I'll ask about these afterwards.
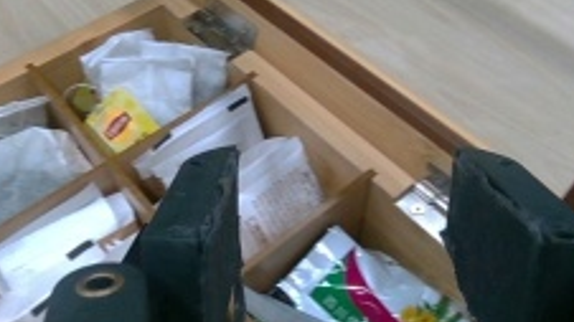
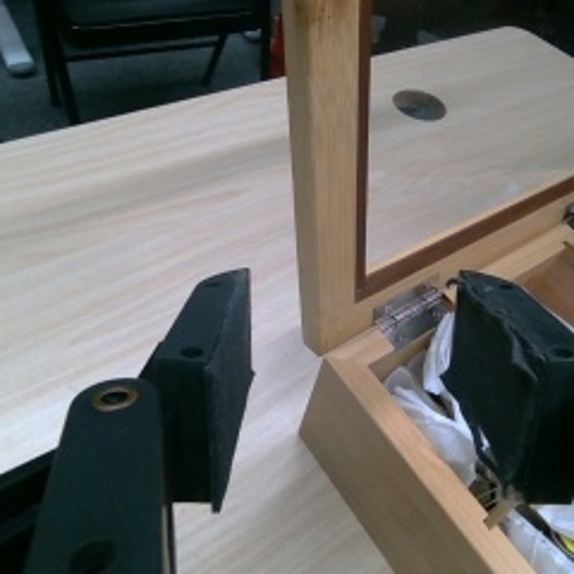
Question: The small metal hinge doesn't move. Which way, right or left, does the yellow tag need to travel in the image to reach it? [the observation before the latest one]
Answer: right

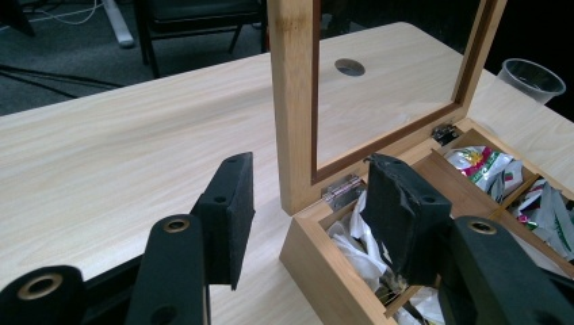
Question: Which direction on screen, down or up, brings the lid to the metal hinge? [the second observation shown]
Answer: down

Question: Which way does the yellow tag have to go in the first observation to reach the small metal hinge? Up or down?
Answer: up

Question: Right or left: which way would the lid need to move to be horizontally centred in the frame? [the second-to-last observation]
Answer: left

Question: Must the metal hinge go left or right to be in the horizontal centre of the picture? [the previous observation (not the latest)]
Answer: left

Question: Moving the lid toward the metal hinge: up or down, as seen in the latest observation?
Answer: down

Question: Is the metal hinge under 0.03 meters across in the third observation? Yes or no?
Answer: yes

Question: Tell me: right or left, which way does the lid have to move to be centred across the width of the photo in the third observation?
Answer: left

